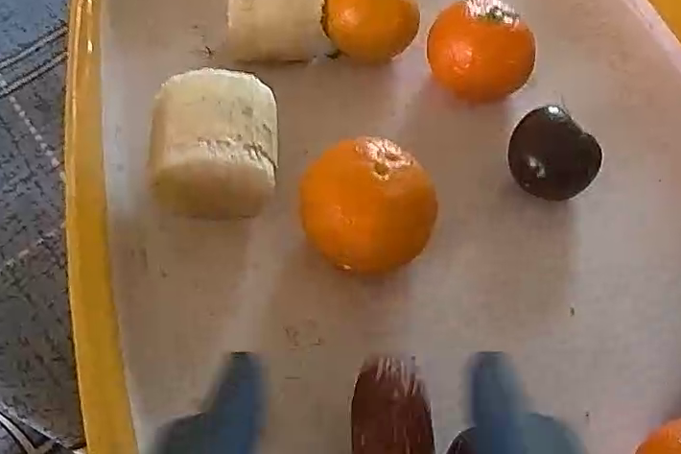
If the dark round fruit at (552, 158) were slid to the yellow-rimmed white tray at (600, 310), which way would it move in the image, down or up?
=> Down.
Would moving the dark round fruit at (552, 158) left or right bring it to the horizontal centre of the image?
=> Left.
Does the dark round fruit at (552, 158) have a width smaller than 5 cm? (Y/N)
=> Y.
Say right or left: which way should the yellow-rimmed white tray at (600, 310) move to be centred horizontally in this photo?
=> Left.
